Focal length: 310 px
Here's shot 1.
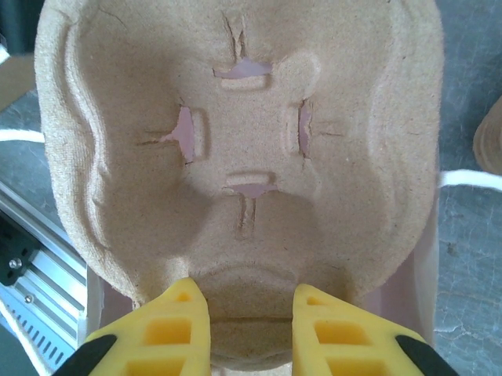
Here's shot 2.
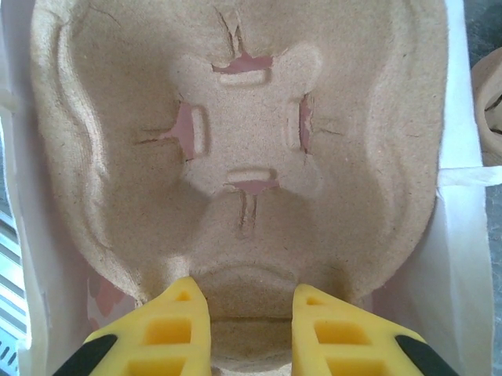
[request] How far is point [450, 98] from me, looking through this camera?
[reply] 84 mm
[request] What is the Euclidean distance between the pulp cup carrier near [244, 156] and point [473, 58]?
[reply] 331 mm
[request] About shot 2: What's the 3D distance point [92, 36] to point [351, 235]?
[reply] 93 mm
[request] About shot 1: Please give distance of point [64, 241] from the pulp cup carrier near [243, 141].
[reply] 390 mm
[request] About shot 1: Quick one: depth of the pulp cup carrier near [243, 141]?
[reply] 105 mm
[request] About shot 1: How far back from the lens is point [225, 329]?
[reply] 83 mm
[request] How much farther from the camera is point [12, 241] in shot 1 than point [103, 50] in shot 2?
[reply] 310 mm
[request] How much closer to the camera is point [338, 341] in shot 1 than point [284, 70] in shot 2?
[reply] 31 mm
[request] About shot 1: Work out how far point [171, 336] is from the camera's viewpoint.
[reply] 72 mm
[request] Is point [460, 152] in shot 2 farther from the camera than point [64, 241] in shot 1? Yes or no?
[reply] no
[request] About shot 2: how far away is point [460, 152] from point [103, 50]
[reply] 107 mm
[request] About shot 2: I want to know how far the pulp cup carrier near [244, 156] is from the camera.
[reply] 114 mm
